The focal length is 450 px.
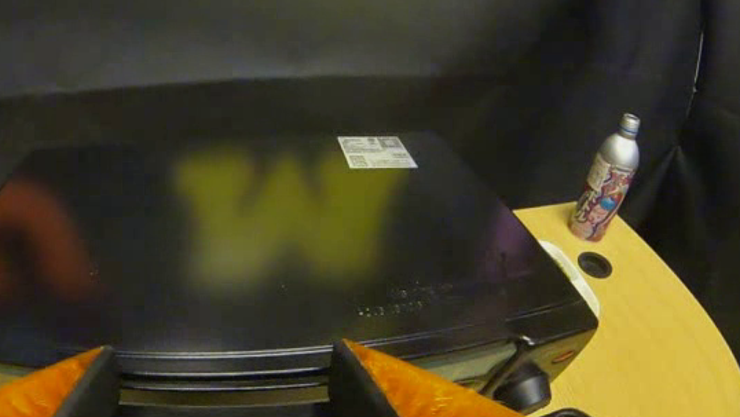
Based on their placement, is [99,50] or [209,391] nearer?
[209,391]

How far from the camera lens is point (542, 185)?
0.742m

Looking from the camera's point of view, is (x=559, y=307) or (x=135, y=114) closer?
(x=559, y=307)

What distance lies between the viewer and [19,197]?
0.182 metres

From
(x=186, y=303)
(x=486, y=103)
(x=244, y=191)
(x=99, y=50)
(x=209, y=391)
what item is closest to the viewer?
(x=209, y=391)

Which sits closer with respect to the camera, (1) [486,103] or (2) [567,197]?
(1) [486,103]

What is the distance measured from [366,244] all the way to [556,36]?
558 mm

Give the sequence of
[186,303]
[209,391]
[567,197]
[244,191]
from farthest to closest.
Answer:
[567,197] → [244,191] → [186,303] → [209,391]

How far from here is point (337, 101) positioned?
510 mm

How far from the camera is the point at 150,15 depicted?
0.373 metres

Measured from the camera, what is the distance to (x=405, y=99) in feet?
1.782

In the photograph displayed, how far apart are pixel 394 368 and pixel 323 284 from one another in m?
0.056

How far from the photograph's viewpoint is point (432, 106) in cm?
56.6

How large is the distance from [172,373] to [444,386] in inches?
3.42

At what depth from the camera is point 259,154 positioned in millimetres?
256

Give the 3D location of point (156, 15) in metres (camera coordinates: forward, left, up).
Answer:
(0.375, 0.210, 0.229)

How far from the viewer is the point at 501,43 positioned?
0.550 metres

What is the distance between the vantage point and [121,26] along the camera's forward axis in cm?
36.7

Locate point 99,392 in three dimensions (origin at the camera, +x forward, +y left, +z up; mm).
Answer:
(104, 75, -67)

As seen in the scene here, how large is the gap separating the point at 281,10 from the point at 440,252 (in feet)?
1.195

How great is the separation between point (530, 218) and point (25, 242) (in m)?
0.568

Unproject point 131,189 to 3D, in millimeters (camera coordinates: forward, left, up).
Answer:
(207, 125, 10)

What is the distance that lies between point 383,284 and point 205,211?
0.308 feet
